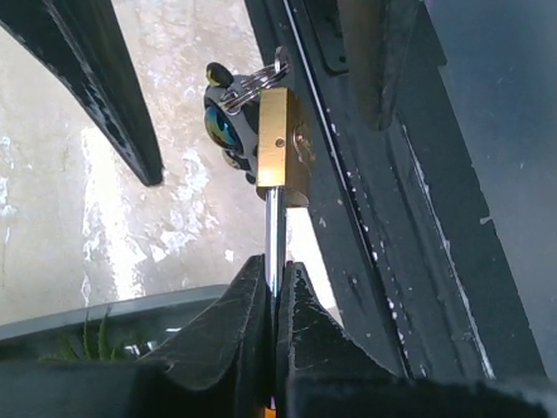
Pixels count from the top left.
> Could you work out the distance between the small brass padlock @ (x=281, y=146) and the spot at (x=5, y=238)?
Looks like 32.8 centimetres.
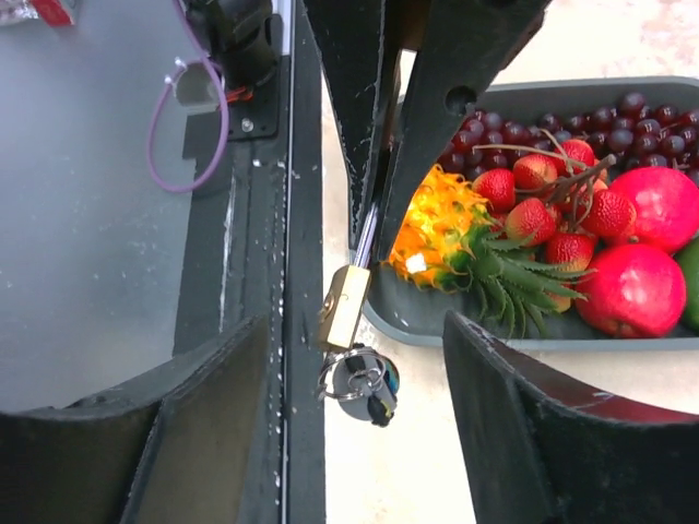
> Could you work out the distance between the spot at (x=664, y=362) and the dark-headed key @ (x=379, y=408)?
Looks like 34.1 centimetres.
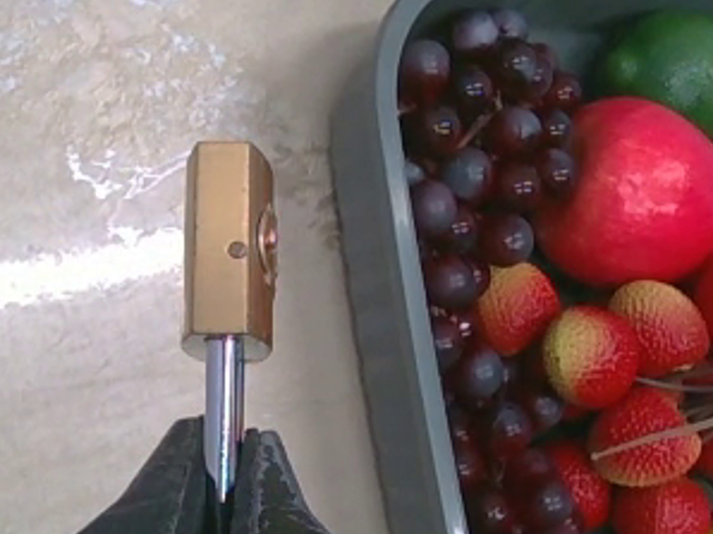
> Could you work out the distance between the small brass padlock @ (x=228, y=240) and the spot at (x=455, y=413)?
Looks like 24.8 centimetres.
